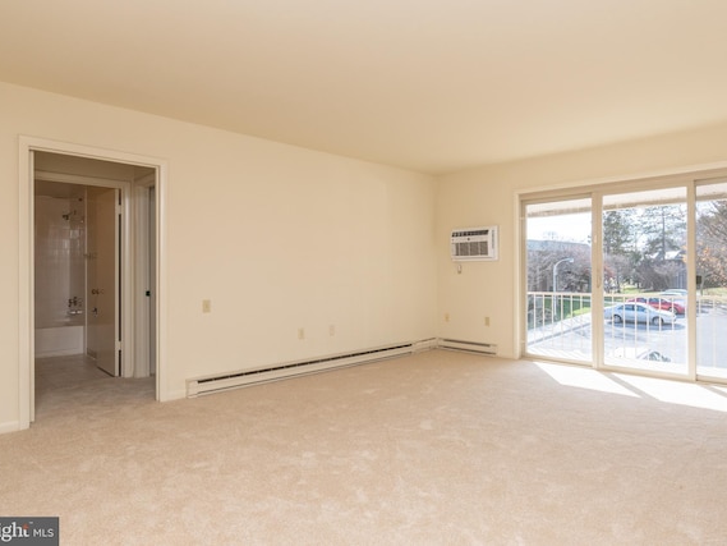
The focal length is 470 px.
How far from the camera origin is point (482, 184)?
5.73 meters

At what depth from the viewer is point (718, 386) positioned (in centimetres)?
406

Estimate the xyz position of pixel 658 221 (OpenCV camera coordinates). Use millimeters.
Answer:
(2902, -502, 4495)

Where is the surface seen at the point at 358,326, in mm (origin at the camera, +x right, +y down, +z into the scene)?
(-54, 615, 5357)

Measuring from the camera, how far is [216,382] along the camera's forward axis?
162 inches

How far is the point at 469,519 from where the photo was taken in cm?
199

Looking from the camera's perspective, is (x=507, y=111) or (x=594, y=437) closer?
(x=594, y=437)

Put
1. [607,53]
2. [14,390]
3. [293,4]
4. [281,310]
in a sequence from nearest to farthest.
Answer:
[293,4] < [607,53] < [14,390] < [281,310]

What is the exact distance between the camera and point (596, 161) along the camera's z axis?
4.76 meters

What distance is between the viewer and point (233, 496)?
7.28ft

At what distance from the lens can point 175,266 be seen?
3.95 metres

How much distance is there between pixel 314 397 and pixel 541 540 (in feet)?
7.77

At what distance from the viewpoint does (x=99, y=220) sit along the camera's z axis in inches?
212

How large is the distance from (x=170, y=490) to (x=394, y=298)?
3.79m

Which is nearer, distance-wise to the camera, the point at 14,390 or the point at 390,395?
the point at 14,390

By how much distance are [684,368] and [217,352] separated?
4.36 meters

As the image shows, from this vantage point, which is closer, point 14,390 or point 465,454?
point 465,454

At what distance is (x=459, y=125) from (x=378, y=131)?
0.72m

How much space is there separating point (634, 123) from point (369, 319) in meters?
3.28

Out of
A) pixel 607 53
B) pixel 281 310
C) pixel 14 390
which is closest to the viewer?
pixel 607 53

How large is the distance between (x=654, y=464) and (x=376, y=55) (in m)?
2.78

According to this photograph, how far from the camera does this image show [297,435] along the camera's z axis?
9.92ft

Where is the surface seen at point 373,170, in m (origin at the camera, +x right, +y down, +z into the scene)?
(0.13, -1.21, 5.52)
